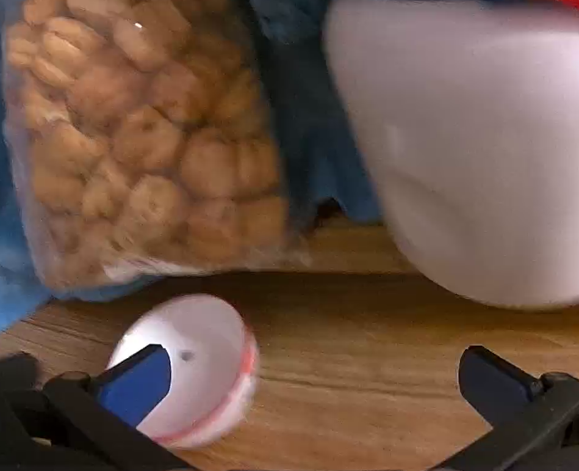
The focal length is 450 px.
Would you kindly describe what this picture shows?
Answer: Between two dark gripper fingers with blue pads, a brown tabletop holds a small white round object with a reddish edge, with a clear bag of round brown pieces, a large smooth white object and some blue material behind it.
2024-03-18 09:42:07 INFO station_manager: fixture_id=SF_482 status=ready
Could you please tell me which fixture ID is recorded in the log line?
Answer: SF_482
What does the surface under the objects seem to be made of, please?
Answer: It seems to be made of wood, or something with a wood-grain finish.
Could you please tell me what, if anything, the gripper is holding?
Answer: The gripper's fingers are apart and don't appear to be holding anything.
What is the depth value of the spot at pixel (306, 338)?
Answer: 0.246 m
